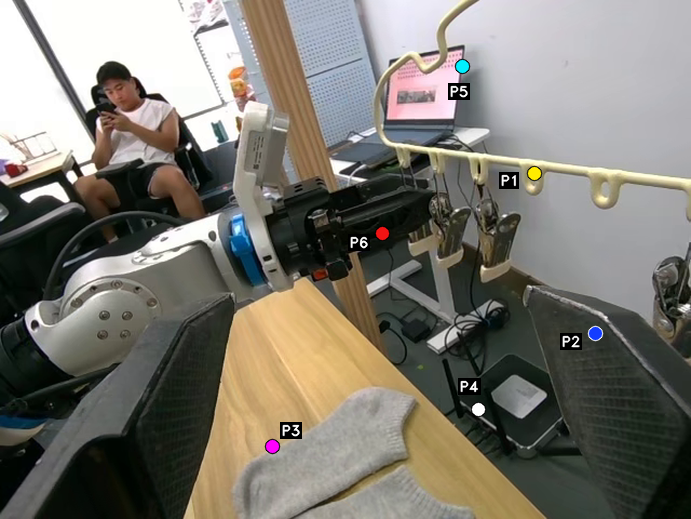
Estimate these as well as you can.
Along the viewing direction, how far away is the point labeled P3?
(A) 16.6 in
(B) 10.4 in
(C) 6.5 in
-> A
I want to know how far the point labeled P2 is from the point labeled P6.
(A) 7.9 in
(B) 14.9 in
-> A
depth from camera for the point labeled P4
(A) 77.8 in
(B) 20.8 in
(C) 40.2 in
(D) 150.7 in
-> C
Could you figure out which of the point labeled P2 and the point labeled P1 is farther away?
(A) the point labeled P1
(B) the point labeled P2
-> A
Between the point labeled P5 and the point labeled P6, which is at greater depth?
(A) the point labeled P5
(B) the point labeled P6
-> A
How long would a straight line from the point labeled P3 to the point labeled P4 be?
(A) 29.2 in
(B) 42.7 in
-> A
